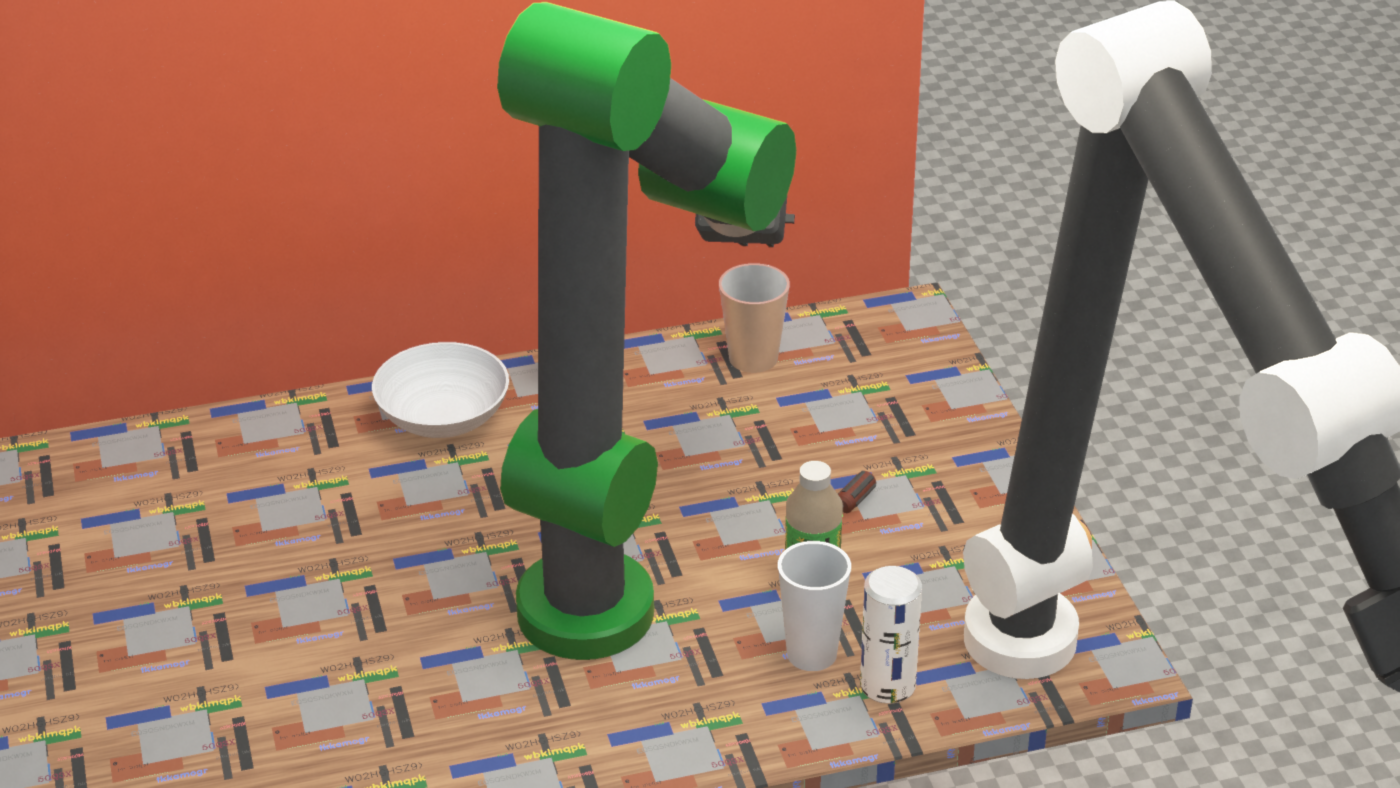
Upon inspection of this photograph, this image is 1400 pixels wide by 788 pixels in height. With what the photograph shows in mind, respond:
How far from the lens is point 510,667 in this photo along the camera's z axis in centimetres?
243.1

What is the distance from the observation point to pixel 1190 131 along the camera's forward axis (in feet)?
6.34

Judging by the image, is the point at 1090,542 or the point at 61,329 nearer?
the point at 1090,542

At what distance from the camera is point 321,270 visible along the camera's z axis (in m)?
2.85

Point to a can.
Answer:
[890, 634]

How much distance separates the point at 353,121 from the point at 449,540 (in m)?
0.49

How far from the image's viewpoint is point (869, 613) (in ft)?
7.64

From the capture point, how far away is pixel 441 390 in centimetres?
277.2

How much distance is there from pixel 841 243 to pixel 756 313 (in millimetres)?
318

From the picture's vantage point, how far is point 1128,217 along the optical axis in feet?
6.78

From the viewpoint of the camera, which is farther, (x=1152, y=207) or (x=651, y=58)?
(x=1152, y=207)

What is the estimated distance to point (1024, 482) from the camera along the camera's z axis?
7.507ft

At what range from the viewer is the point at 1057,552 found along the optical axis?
7.698 feet

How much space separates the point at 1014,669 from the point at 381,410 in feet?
2.44

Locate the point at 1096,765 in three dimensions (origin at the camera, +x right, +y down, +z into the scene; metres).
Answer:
(0.537, 0.503, 3.416)

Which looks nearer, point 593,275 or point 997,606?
point 593,275

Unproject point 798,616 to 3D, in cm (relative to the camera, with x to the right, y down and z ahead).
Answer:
(9.3, 21.0, 237.8)

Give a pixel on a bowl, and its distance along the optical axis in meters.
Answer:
[440, 388], 2.772 meters

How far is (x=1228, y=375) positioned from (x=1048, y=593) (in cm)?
183.3
